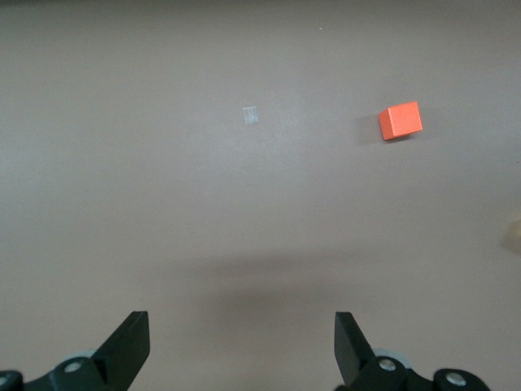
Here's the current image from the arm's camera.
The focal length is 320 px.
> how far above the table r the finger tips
411 millimeters
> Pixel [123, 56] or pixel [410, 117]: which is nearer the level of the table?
pixel [123, 56]
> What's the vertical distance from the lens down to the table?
572 millimeters
